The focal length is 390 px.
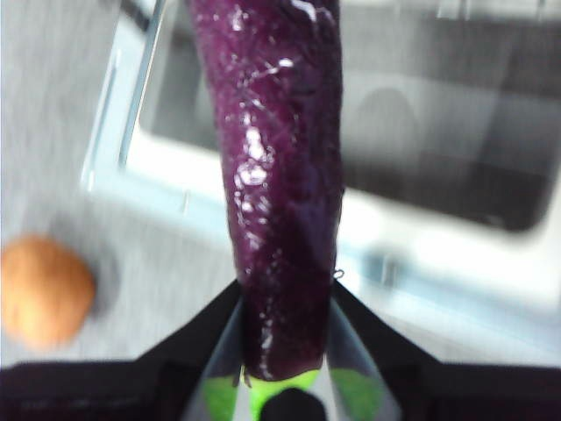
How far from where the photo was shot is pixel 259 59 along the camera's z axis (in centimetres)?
8.5

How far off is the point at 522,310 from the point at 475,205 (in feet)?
0.189

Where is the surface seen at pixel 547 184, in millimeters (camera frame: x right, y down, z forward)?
(126, -12, 193)

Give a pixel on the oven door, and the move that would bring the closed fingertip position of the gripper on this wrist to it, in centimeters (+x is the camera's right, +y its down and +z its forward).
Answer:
(394, 264), offset (5.0, 0.0, 5.2)

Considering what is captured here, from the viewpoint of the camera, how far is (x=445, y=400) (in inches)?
2.10

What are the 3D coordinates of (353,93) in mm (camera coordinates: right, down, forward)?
(38, -67, 230)

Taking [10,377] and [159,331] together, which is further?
[159,331]

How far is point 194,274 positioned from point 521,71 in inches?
9.00

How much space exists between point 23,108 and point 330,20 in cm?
35.6

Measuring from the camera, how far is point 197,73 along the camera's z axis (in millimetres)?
273

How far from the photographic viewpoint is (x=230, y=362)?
0.099 metres

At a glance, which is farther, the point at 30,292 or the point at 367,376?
the point at 30,292

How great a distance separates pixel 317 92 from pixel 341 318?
55 millimetres

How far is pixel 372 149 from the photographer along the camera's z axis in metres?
0.226

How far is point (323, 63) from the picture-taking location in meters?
0.089

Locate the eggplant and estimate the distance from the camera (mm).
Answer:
(280, 175), 92 mm

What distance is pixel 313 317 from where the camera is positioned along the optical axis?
0.350ft

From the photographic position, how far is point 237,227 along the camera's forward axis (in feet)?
0.328

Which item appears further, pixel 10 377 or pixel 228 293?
pixel 228 293
